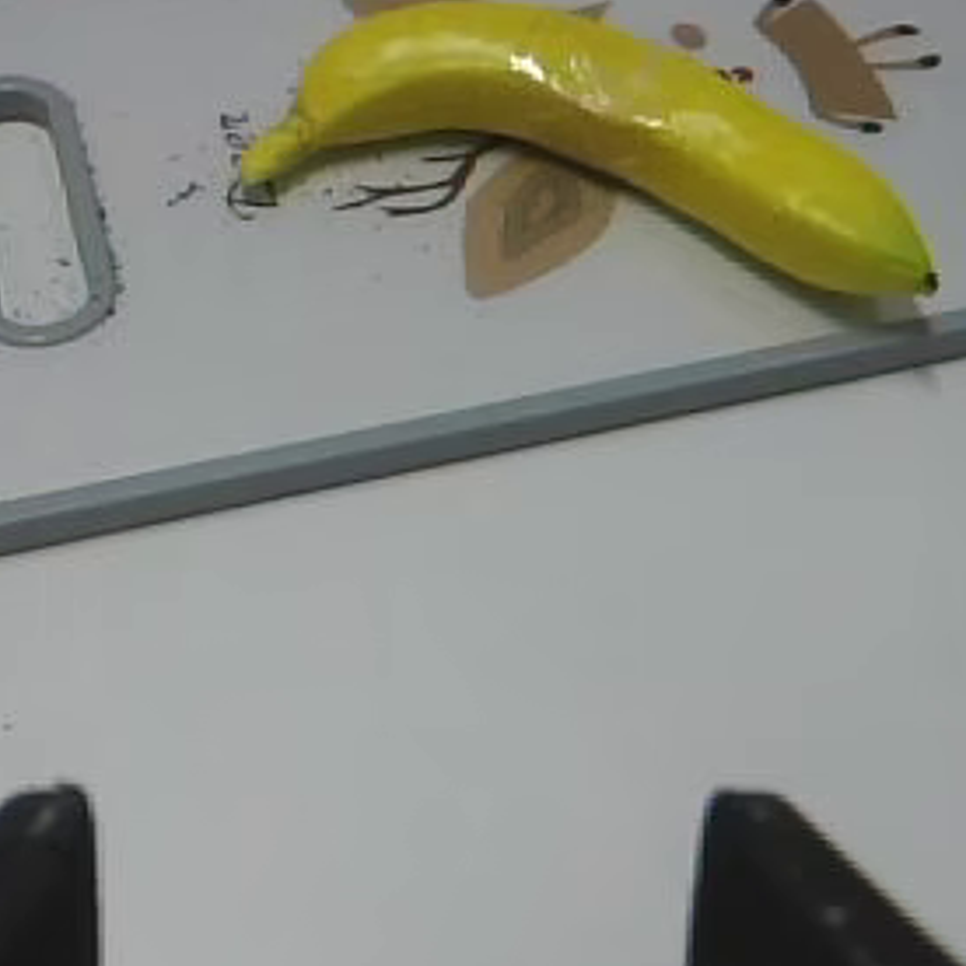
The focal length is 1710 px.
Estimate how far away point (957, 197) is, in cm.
46.4
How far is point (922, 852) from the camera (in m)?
0.350
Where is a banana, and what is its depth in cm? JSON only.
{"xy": [628, 110], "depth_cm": 44.7}
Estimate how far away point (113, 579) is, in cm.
39.5
